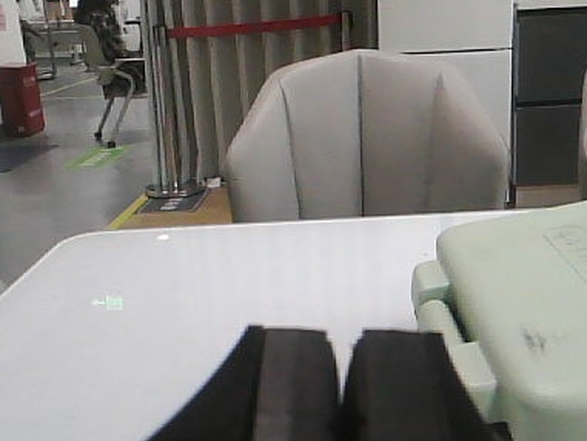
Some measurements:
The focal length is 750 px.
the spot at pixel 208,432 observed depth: 8.7 cm
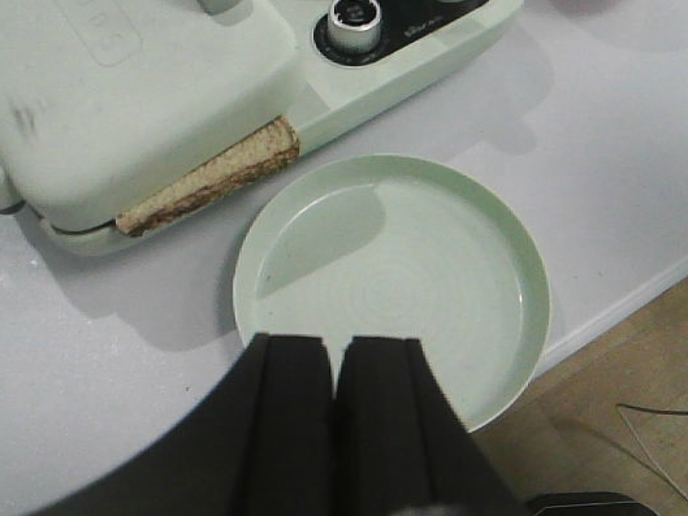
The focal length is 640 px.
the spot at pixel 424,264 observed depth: 39.6 cm
